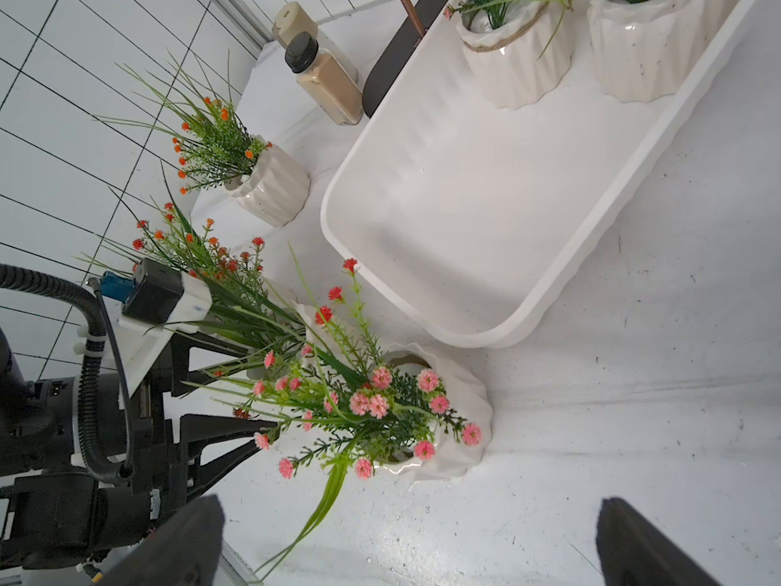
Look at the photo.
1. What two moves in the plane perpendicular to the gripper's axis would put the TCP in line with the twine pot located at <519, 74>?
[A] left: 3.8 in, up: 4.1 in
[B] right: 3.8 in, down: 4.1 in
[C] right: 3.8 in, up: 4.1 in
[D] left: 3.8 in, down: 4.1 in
C
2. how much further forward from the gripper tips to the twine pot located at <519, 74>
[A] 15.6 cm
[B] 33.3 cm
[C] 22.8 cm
B
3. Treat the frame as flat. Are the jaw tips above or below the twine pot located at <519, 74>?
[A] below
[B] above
A
